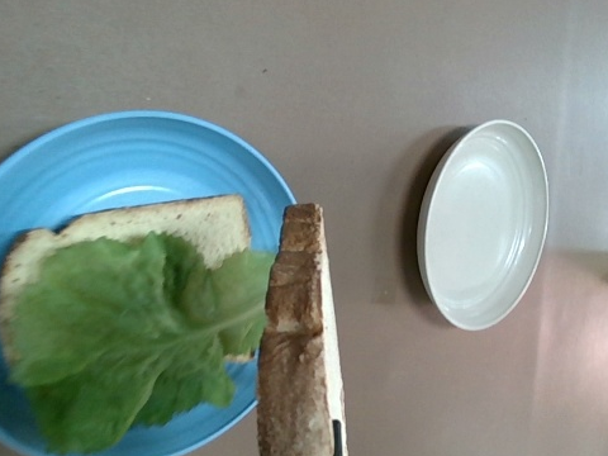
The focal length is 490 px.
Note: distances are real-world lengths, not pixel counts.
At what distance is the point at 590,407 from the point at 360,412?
53.7cm

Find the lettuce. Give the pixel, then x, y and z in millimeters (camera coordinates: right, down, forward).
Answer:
(119, 335), at (-95, 55, 256)

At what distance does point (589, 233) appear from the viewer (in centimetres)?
64.3

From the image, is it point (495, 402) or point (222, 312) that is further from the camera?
point (495, 402)

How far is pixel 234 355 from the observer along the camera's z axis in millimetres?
303

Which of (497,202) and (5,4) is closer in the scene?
(5,4)

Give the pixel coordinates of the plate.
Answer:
(119, 158)

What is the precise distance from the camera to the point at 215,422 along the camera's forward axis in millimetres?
305

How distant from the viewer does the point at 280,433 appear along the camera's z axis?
11.8 cm

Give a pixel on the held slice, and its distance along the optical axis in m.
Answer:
(300, 347), 0.130 m

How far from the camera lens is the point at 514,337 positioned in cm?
56.2

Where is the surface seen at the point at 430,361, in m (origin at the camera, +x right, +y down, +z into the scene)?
(0.125, 0.132, 0.469)

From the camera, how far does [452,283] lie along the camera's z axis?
0.465m

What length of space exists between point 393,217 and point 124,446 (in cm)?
26.1

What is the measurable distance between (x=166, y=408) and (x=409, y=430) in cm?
27.6

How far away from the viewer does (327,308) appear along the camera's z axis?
16.2 cm

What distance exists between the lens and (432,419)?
485mm

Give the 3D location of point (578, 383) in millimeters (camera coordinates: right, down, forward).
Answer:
(412, 232, 692)

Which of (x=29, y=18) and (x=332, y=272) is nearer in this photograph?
(x=29, y=18)

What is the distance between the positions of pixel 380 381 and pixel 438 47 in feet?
0.968
